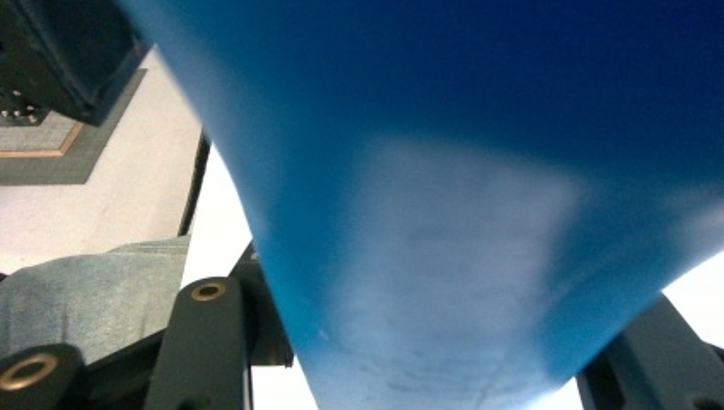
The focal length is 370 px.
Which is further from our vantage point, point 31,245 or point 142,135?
point 142,135

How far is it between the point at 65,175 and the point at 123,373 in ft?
4.421

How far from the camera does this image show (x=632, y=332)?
0.061m

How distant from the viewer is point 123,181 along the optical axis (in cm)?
109.2

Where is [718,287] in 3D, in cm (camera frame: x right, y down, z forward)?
(19.1, 4.5, 19.8)

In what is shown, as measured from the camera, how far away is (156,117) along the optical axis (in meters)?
1.272

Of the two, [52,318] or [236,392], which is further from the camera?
[52,318]

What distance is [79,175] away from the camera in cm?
110.7

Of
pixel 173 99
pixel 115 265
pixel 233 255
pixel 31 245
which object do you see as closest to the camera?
pixel 233 255

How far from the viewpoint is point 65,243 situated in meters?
0.966

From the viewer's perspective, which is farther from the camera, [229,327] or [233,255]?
[233,255]

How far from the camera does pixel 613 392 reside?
6.3 cm

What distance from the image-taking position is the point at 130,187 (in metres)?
1.079

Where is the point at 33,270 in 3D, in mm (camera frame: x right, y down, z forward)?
(-280, 56, 314)

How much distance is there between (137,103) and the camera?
1.318m

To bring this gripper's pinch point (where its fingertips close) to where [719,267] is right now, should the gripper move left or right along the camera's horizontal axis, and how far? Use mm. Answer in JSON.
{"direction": "right", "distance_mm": 191}

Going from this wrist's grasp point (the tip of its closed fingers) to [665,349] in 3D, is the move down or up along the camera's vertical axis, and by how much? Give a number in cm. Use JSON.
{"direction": "down", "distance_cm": 1.6}

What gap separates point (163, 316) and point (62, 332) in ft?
0.224

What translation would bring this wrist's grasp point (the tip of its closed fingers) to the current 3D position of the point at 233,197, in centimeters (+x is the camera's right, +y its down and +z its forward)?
(-8.9, -1.1, 12.0)

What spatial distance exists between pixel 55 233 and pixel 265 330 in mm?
1211

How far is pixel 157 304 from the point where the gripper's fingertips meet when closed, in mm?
272

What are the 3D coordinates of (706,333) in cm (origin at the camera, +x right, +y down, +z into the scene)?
(17.0, 6.4, 18.3)

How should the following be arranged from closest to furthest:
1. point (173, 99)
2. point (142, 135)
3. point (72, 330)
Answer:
point (72, 330)
point (142, 135)
point (173, 99)

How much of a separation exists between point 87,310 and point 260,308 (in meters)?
0.297

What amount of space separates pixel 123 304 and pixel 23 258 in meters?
0.927

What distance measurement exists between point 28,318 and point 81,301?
33 millimetres

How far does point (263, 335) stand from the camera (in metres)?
0.077
